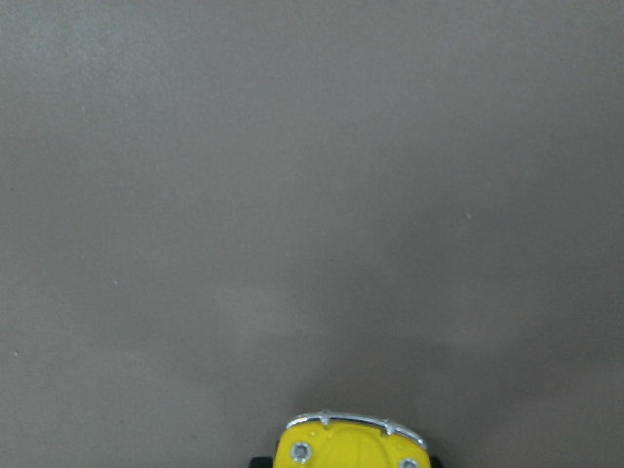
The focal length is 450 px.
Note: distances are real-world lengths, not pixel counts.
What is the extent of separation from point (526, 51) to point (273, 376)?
0.148m

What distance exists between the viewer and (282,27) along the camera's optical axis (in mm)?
166

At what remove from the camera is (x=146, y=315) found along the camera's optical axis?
168 mm

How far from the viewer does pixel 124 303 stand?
0.552 feet

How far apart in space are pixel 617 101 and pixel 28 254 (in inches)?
8.75

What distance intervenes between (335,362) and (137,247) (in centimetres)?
8.4

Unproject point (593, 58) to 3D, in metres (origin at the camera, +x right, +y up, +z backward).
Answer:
(0.100, 0.063, -0.160)

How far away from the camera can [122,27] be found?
17.0 centimetres

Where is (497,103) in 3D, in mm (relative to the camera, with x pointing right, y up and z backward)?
(66, 47, -162)

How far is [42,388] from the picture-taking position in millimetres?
170

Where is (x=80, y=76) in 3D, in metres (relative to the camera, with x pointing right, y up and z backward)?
(-0.087, 0.060, -0.171)

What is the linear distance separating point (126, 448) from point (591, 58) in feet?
0.722

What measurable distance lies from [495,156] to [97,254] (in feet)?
0.492

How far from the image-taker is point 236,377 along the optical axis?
0.543ft

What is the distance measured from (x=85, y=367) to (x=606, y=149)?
0.673ft

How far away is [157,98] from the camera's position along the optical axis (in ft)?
0.554

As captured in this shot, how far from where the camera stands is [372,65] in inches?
6.47

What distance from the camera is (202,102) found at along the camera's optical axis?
168mm
